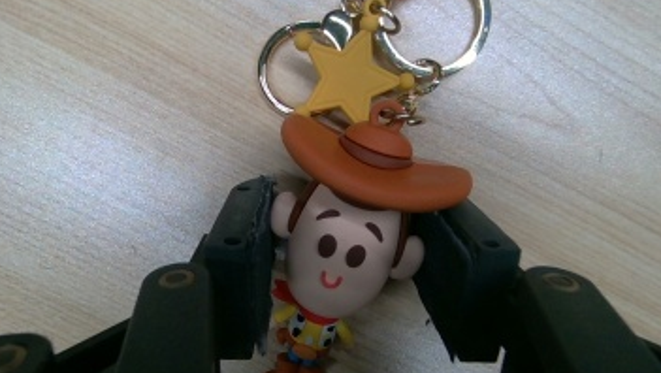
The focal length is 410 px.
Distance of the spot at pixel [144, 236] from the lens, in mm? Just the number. 107
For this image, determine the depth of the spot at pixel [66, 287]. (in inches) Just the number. 4.2
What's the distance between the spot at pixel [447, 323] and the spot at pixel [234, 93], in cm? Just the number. 7.4
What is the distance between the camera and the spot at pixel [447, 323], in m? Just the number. 0.079
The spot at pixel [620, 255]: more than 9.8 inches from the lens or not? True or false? false
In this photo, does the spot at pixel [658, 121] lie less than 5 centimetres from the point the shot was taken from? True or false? false
